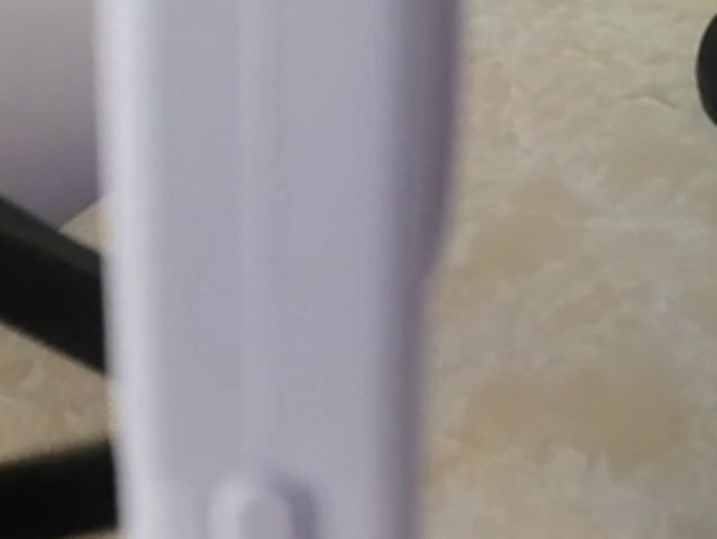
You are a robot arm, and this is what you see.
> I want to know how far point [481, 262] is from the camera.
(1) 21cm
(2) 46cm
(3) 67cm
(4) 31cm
(2) 46cm
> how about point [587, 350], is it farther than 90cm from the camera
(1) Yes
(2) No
(2) No
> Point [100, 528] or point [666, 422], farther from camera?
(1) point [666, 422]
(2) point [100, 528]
(1) point [666, 422]
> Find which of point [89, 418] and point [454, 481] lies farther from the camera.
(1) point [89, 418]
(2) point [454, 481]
(1) point [89, 418]
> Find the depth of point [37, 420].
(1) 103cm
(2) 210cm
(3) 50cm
(3) 50cm
